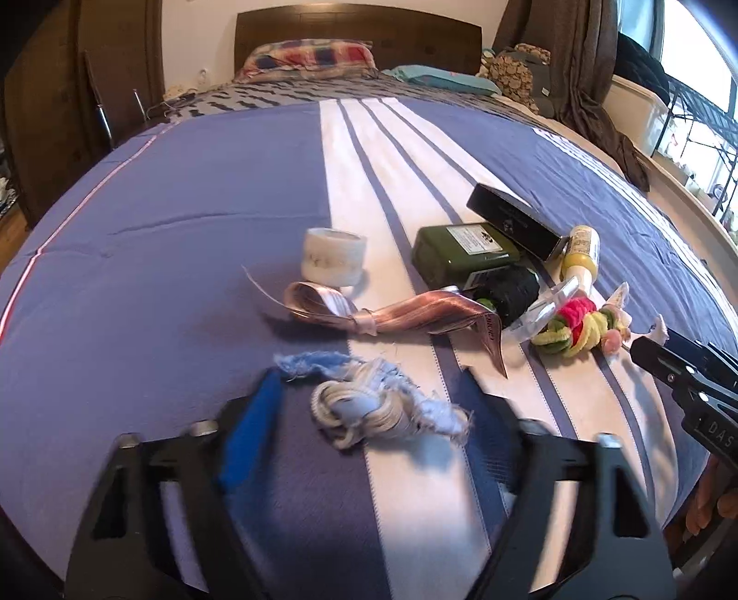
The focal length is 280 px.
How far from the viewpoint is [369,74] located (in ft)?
3.288

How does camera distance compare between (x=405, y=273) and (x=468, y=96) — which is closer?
(x=405, y=273)

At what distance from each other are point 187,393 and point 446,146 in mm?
413

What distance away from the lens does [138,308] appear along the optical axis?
0.140 metres

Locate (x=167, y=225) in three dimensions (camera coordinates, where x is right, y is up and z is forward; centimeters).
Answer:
(-17.9, 6.4, 19.9)

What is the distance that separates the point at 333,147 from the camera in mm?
327

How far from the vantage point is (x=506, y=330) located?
0.444 ft

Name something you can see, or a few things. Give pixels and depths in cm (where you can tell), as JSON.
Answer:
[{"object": "green bottle", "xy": [466, 254], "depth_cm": 15.4}, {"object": "window", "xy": [696, 54]}, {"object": "frayed blue-and-white fabric scrap", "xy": [374, 409], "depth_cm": 9.7}, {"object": "white tape roll", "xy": [333, 257], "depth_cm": 14.4}, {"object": "pink ribbon", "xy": [369, 316], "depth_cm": 13.5}]

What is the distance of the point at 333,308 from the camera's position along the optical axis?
0.134 meters

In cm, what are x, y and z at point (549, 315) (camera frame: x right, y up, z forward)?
(9.3, -0.9, 12.8)

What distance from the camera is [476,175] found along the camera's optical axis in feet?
0.963

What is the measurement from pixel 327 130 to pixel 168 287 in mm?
349

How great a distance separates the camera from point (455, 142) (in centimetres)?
37.6

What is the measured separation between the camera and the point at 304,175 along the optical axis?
0.265m

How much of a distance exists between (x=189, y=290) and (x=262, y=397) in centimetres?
10.4

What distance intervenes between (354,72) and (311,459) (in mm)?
1409

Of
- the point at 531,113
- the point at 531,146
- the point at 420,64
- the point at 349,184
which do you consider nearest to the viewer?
the point at 349,184

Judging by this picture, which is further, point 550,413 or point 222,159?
point 222,159
